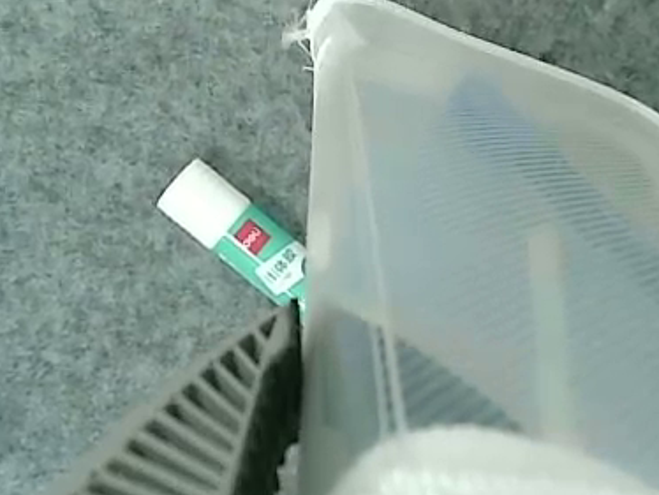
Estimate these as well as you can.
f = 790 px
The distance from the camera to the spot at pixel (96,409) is 0.261 meters.
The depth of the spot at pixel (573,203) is 0.225 meters.
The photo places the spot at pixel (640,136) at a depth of 0.255 meters.
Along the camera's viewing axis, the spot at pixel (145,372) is 0.261 meters out.
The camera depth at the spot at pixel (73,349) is 0.259 meters.
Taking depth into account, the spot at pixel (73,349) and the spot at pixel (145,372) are 0.023 meters apart.
